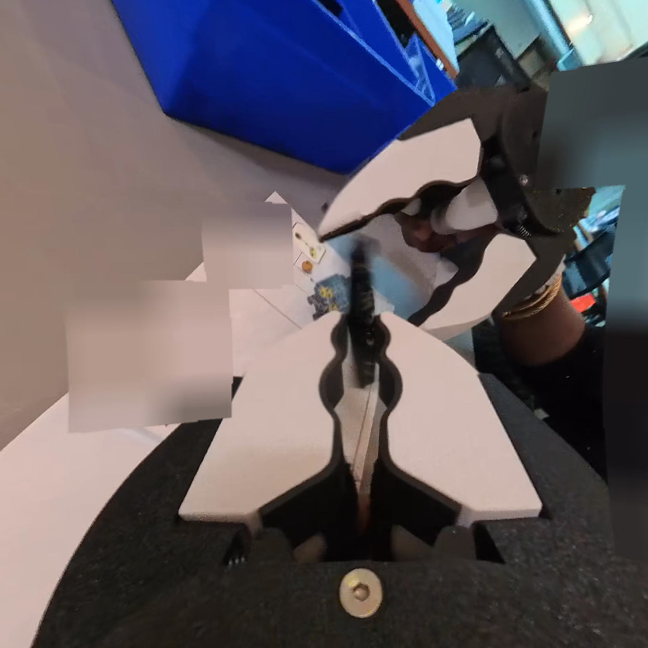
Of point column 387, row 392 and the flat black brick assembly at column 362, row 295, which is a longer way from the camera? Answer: The flat black brick assembly at column 362, row 295.
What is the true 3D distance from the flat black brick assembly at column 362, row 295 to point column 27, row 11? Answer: Around 23.2 centimeters.
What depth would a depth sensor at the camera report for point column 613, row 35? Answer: Around 471.3 centimeters.
